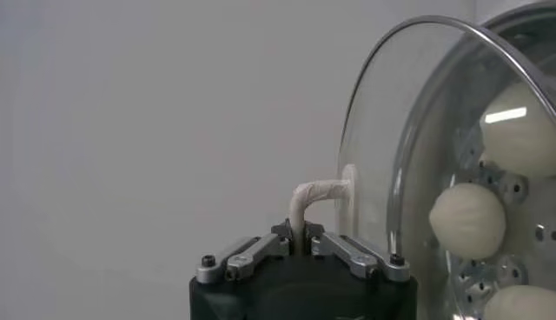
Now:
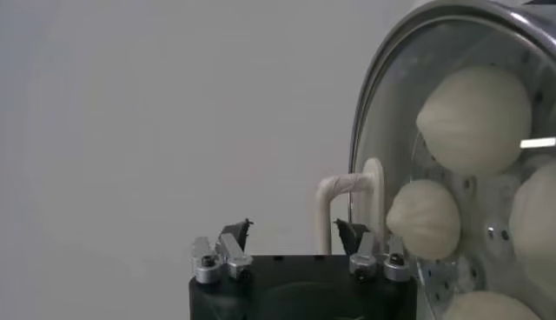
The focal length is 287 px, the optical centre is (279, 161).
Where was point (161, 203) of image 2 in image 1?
[200, 183]
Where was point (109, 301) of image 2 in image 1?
[139, 268]
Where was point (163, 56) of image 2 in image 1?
[221, 47]
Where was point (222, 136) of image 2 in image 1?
[266, 128]
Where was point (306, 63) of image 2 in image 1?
[353, 70]
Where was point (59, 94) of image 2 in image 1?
[122, 69]
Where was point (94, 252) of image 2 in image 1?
[132, 220]
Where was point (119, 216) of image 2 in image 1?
[160, 190]
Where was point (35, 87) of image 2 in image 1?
[102, 60]
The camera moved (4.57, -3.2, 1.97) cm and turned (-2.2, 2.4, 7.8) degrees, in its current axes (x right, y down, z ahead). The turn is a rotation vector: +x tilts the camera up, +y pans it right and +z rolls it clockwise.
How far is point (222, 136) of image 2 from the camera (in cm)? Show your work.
In image 1: (266, 128)
Lens distortion: small
Without the rotation = (266, 128) rotated by (2.2, -2.4, -7.8) degrees = (249, 120)
Parallax in x = 249 - 222 = 27 px
Pixels from centre = 249 - 279 = -30 px
Depth = (focal length * move right - pixels from centre * move ahead) / parallax = (287 * 4.57 - (-30) * 1.97) / 27 = (1311.59 - (-59.1)) / 27 = 1370.69 / 27 = 50.8 cm
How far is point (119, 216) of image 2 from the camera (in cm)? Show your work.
In image 1: (160, 190)
Lens distortion: small
Without the rotation = (160, 190) rotated by (2.2, -2.4, -7.8) degrees = (151, 196)
Parallax in x = 151 - 119 = 32 px
Pixels from centre = 151 - 279 = -128 px
Depth = (focal length * move right - pixels from centre * move ahead) / parallax = (287 * 4.57 - (-128) * 1.97) / 32 = (1311.59 - (-252.16)) / 32 = 1563.75 / 32 = 48.9 cm
